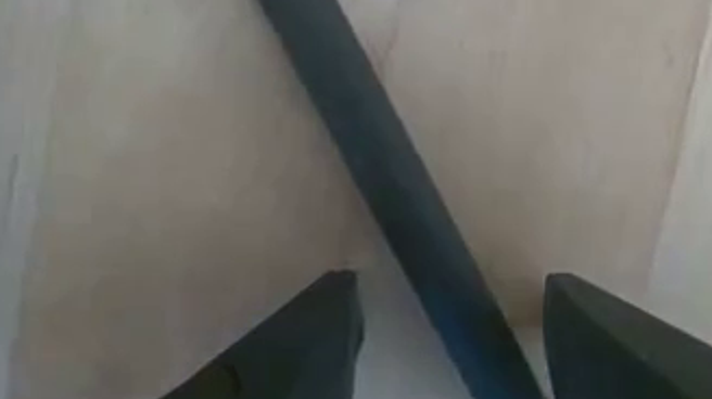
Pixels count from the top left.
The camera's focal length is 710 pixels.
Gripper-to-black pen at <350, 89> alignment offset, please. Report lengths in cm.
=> left by 1.3 centimetres; up by 3.7 centimetres
